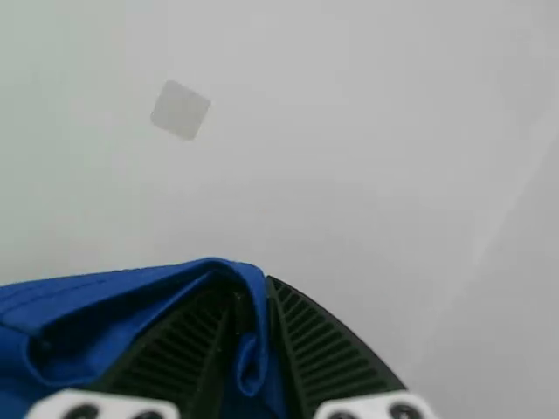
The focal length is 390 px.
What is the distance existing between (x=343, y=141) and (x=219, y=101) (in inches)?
6.95

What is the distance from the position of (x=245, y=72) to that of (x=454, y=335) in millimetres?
514

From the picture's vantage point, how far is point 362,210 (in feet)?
1.936

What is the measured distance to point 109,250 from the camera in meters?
0.532

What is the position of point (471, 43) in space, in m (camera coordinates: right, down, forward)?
(0.250, -0.227, 0.539)

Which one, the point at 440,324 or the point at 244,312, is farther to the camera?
the point at 440,324

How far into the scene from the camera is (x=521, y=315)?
566 mm

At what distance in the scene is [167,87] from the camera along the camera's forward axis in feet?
1.578

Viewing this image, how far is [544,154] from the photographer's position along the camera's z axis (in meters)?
0.597

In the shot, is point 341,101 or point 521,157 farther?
point 521,157

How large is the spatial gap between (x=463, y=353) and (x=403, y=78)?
16.88 inches

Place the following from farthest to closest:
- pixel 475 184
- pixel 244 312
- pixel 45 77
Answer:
1. pixel 475 184
2. pixel 45 77
3. pixel 244 312

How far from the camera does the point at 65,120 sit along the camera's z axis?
1.538 feet

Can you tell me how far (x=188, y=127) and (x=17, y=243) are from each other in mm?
263

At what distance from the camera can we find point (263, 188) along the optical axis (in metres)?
0.547

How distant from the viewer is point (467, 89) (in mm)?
559

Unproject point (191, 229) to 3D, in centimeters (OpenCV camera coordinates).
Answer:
(-13.4, 2.7, 54.6)

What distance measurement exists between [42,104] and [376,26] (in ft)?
1.372

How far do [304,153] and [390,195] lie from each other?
15.2 centimetres

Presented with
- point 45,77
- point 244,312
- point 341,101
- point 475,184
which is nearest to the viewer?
point 244,312

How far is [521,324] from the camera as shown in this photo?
22.22 inches

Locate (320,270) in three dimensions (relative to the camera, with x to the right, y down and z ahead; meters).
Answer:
(0.051, 0.094, 0.612)

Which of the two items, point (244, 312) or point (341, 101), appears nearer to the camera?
point (244, 312)
